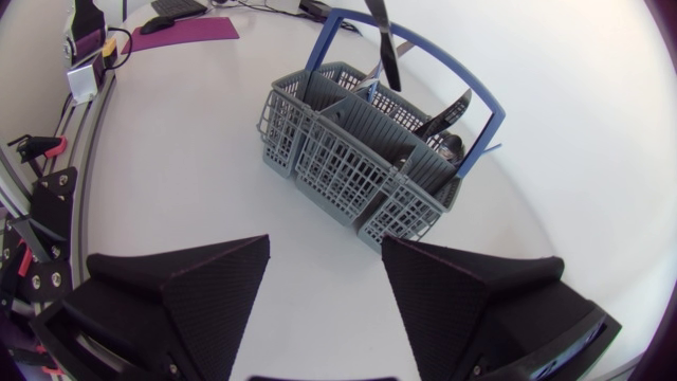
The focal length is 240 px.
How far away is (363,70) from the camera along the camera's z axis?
2.097 ft

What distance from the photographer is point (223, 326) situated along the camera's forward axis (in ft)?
0.190

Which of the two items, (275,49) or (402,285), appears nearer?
(402,285)

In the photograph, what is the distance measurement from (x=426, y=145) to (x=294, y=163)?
158mm

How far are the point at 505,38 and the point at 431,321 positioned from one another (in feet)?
2.490

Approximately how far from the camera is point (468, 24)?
542 millimetres

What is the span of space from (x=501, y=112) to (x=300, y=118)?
0.200 m

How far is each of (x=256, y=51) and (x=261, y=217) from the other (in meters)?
0.465

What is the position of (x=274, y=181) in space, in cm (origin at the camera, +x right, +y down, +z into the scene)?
(-7.1, 0.4, 30.8)

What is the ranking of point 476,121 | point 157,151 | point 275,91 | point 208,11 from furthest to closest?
point 208,11
point 476,121
point 157,151
point 275,91

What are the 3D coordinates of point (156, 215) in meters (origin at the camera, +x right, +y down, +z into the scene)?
(-0.198, 0.042, 0.222)

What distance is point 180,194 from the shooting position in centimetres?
25.0

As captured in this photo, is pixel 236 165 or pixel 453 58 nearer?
pixel 453 58

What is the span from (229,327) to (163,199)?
0.243 metres

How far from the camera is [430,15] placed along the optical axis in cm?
64.0

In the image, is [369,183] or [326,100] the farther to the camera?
[326,100]

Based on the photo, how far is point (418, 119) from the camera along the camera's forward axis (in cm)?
31.0

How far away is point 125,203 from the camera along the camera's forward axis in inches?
8.38

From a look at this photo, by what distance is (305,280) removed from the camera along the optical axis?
239mm

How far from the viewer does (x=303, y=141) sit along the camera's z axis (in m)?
0.267

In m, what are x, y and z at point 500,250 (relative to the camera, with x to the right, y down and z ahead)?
(0.330, 0.138, 0.361)

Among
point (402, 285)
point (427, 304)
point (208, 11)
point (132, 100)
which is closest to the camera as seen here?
point (427, 304)

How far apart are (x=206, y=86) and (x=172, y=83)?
7.5 cm
